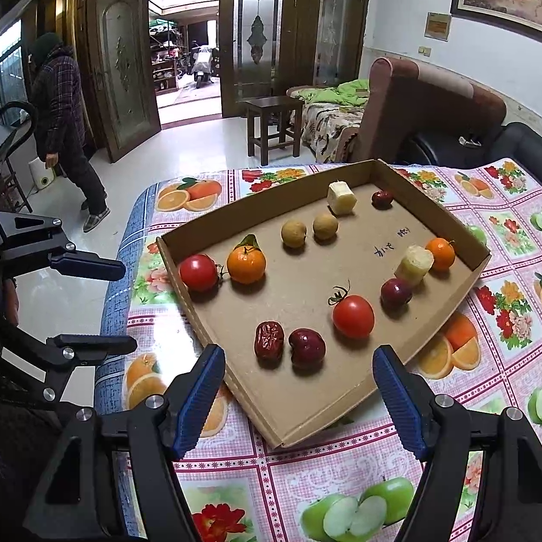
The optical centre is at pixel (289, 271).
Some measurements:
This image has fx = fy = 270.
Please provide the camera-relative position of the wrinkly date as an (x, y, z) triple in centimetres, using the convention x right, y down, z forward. (-2.0, 4.0, 19.4)
